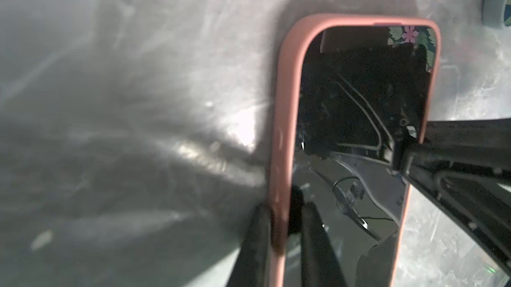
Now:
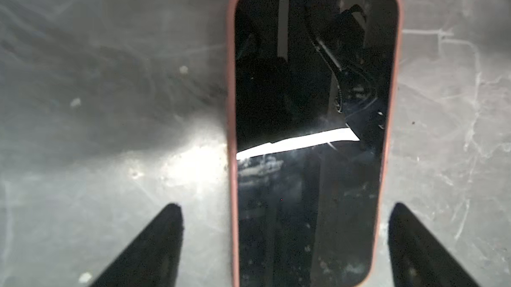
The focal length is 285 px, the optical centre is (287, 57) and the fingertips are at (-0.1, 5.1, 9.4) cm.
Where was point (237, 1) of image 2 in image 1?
[306, 48]
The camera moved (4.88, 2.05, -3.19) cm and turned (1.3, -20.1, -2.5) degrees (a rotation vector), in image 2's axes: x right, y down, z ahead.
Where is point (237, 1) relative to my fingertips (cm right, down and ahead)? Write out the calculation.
Match in image 1: (306, 48)
Lens distortion: small
With the camera's turn undone = (306, 48) rotated by (-1.3, 20.1, 2.5) degrees = (414, 57)
Parallax in x = 414 − 237 = 177 px
Pixels from centre = 414 − 287 = 127 px
Depth = (focal length × move right − pixels from centre × move ahead) / parallax = (285 × 4.88 − 127 × (-3.19)) / 177 = (1390.8 − (-405.13)) / 177 = 1795.93 / 177 = 10.1 cm
Right of the camera = (x − centre x) × depth / focal length = (237 − 287) × 10.1 / 285 = -1.8 cm
Down from the camera = (y − centre y) × depth / focal length = (1 − 57) × 10.1 / 285 = -2.0 cm
From the fingertips = (right, down, depth) − fingertips = (-1.8, -2.0, 10.1) − (-0.1, 5.1, 9.4) = (-1.7, -7.1, 0.7) cm
Would the fingertips close on that exact spot? no
